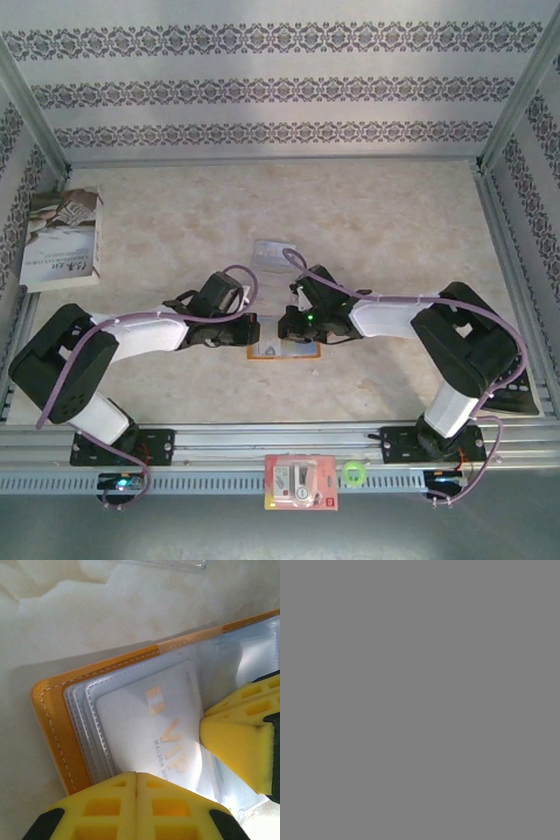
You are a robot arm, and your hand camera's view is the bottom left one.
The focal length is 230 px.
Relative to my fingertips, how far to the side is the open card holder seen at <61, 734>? Left: 2.8 cm
